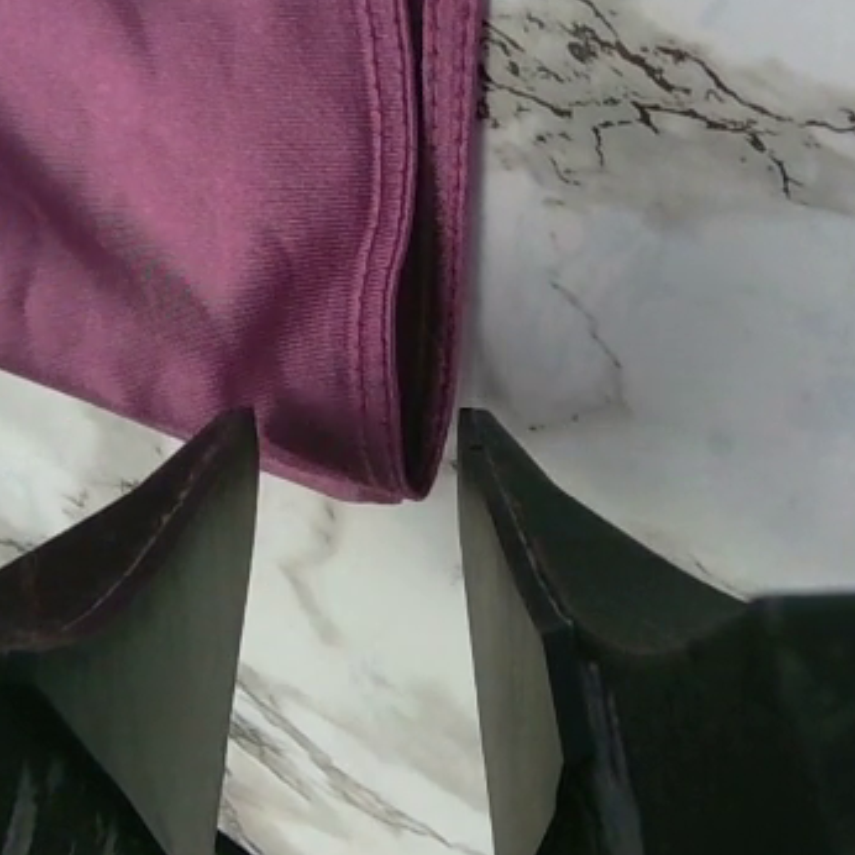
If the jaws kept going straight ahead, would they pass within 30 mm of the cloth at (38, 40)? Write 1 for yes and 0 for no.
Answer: 0
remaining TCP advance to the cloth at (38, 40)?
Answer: 0.052 m
